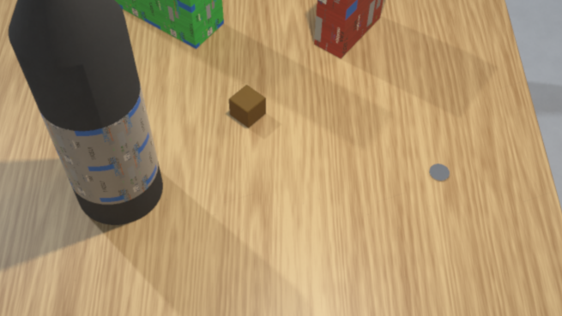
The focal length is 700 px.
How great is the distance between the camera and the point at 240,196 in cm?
74.6

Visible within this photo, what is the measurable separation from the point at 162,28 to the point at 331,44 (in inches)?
8.25

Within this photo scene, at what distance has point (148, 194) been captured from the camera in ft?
2.334

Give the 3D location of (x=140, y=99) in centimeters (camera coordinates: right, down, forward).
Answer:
(-12.3, -5.1, 62.6)

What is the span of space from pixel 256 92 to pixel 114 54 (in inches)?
10.15

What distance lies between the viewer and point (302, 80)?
844 millimetres

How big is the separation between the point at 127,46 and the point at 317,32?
13.21 inches

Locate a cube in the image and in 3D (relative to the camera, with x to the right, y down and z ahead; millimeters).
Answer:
(247,106), at (-37, -56, 781)

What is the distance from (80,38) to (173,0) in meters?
0.311

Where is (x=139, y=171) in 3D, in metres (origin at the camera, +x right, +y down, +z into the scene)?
(-0.133, 0.013, 0.675)

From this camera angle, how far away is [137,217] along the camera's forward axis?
725 millimetres

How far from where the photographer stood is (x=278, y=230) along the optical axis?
2.370ft

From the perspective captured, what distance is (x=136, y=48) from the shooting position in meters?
0.870

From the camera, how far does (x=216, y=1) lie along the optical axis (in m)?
0.856

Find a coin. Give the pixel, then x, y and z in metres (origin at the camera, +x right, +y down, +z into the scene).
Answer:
(439, 172), at (0.174, 0.016, 0.765)

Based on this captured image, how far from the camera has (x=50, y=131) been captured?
24.48 inches
